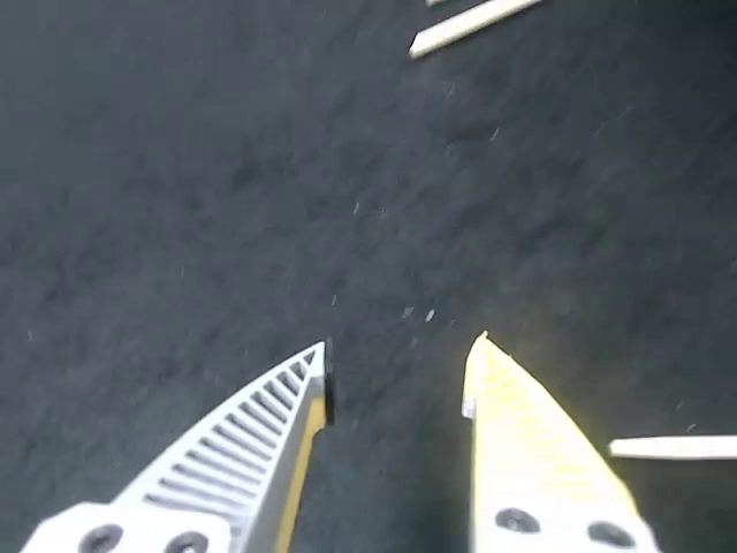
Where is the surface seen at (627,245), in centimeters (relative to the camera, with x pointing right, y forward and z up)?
(9.2, 18.5, 1.1)

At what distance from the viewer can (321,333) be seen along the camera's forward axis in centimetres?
18.2

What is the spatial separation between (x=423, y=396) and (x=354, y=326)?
0.034 meters

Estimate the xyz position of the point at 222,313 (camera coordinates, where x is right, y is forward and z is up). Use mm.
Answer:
(-53, 189, -14)

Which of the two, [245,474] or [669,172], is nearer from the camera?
[245,474]

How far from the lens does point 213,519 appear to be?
0.074 meters

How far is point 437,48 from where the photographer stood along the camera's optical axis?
0.225m

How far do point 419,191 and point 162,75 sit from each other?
12.5 centimetres

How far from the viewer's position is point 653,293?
0.584ft

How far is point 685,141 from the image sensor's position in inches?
7.95

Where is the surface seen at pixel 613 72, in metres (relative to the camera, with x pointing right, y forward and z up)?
(0.102, 0.217, 0.085)

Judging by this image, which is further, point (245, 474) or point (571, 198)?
point (571, 198)

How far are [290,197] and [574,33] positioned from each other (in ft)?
0.466

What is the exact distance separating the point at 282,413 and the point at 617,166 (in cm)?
16.2

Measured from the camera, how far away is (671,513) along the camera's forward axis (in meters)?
0.152

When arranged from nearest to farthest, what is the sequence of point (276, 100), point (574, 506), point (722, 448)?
point (574, 506) → point (722, 448) → point (276, 100)

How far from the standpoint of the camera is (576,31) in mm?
226

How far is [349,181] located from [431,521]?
0.401 ft

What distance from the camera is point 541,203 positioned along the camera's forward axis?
0.635ft

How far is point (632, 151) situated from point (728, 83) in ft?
0.188

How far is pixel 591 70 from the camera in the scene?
0.713 ft

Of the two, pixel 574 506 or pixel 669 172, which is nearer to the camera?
pixel 574 506

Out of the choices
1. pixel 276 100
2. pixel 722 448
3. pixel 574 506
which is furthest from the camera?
pixel 276 100
